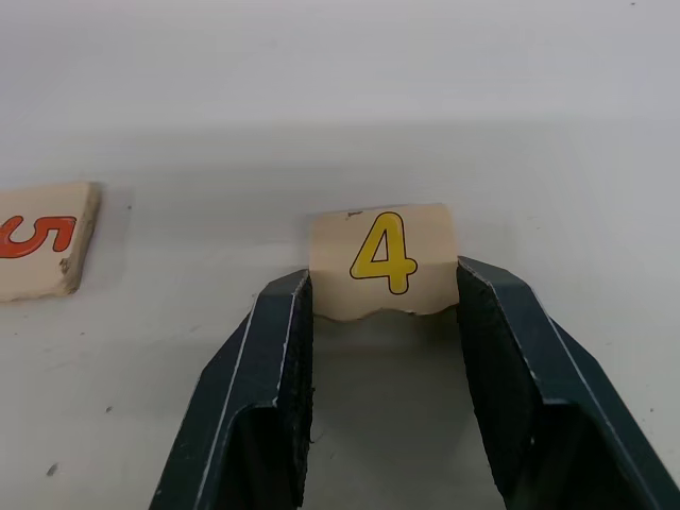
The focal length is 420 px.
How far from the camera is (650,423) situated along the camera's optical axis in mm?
83

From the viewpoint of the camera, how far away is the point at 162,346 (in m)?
0.10

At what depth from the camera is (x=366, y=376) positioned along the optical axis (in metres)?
0.09

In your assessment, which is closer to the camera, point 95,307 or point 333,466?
point 333,466

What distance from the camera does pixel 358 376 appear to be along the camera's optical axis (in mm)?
91

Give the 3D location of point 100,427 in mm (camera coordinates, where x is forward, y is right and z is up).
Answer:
(87, -51, -38)

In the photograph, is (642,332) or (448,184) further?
(448,184)

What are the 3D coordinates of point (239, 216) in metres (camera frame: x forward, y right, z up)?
(0.115, -0.027, 0.010)

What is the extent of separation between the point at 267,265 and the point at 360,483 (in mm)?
55

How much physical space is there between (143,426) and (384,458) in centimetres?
5.1

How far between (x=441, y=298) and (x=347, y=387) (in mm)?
29

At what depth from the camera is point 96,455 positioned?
8.5cm

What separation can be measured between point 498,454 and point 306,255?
0.203 feet

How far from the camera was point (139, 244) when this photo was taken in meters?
0.11

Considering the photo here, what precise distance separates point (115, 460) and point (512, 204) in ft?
0.37

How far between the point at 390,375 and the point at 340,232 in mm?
36

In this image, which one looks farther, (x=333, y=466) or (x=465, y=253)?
(x=465, y=253)

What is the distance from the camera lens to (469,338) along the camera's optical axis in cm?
8.7

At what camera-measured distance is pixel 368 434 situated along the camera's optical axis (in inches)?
3.31

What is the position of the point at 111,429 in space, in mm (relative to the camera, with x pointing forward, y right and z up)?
(87, -48, -38)

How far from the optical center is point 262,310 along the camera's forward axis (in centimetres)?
7.5
